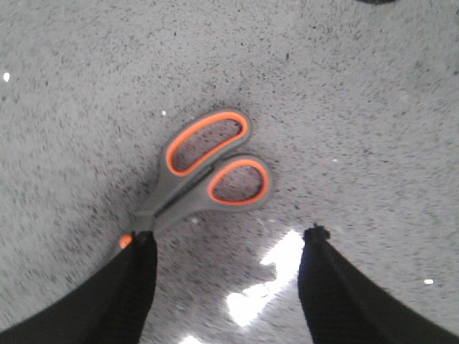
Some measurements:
How far does the hand need to go straight ahead to be even with the scissors seen at <183, 193>? No need to be exact. Don't use digits.
One hundred twenty-nine millimetres
Test item: indicate whether the scissors seen at <183, 193> is located left or right of the gripper.
Left
